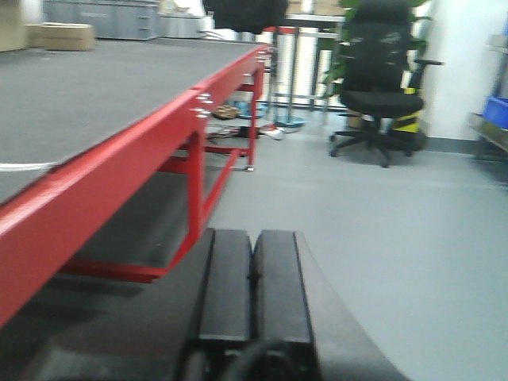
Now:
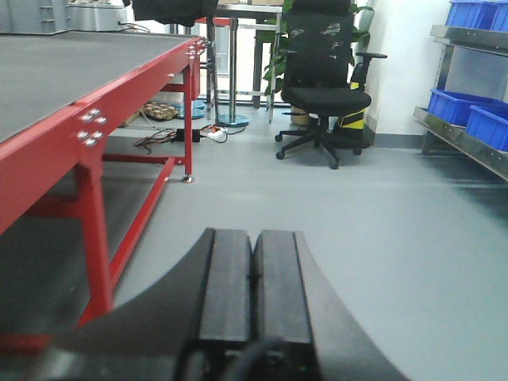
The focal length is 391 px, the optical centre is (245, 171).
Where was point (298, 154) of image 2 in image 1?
[351, 153]
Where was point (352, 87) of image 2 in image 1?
[407, 92]
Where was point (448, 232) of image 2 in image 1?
[491, 228]
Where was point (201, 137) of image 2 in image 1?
[260, 134]
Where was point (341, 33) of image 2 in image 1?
[399, 41]
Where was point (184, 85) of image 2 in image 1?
[254, 85]
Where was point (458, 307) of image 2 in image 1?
[490, 288]
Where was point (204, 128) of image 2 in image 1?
[263, 127]
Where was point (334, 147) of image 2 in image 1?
[386, 148]
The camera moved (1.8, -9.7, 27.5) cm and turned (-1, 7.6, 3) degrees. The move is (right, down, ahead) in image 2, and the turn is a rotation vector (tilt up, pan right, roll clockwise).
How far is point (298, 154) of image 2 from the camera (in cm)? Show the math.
Same point in image 1: (351, 153)
Lens distortion: small
Without the rotation = (351, 153) rotated by (1, -7.6, -3) degrees = (296, 143)
Disparity in y = 143 - 154 = -11 px
Pixels from centre = 143 - 171 = -28 px
Depth = (focal length * move down - pixels from centre * move ahead) / disparity = (391 * (-9.7) - (-28) * 27.5) / (-11) = (-3792.7 - (-770)) / (-11) = -3022.7 / (-11) = 274.8 cm
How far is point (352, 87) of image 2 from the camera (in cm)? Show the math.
Same point in image 1: (407, 92)
Lens distortion: small
Without the rotation = (407, 92) rotated by (1, -7.6, -3) degrees = (345, 82)
Disparity in x = 345 - 352 = -7 px, too small to triangulate
Depth by eye ≈ 294.6 cm
